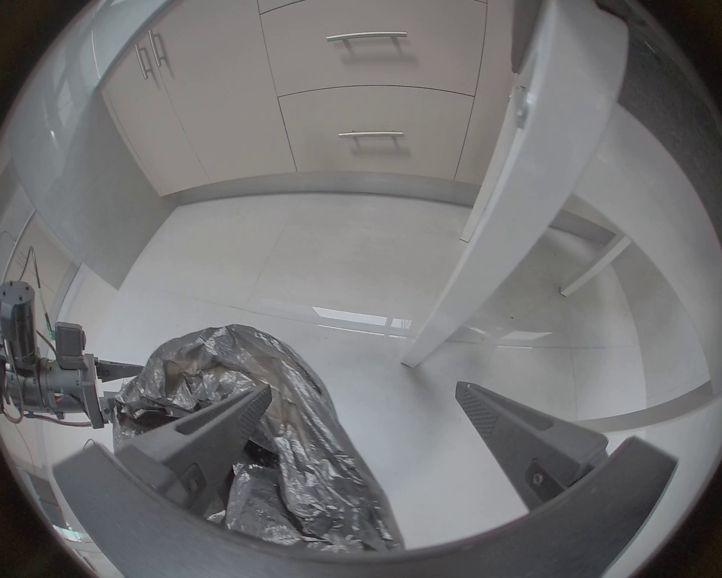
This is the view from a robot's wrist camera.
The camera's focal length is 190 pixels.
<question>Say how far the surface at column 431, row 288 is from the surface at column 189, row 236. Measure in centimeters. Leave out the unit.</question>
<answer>86.0</answer>
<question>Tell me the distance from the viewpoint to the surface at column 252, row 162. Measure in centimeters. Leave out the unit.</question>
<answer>49.0</answer>
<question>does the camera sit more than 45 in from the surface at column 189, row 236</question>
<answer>no</answer>
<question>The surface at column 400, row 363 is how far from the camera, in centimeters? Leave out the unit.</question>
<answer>34.7</answer>
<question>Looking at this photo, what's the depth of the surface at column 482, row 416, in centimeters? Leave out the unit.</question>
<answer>6.9</answer>
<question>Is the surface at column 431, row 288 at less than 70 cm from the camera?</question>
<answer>yes</answer>
